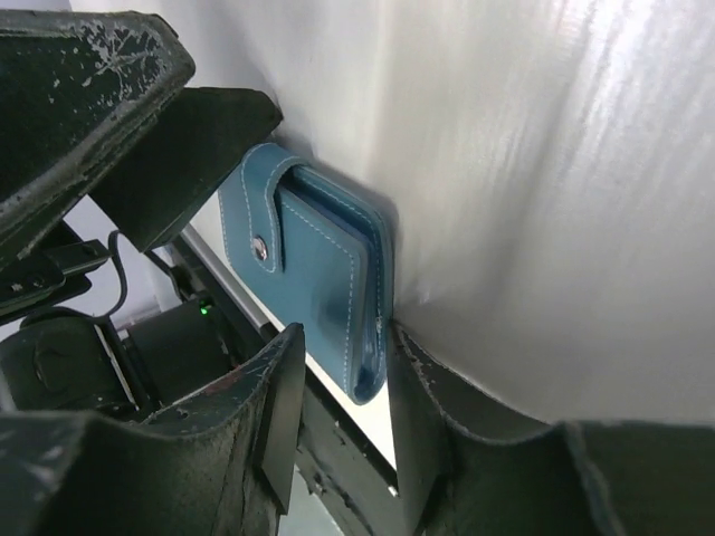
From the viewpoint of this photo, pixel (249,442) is 2.4 inches away.
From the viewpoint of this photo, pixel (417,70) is 3.9 inches away.
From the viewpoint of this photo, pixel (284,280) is 6.9 inches away.
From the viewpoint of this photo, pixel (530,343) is 4.1 inches away.
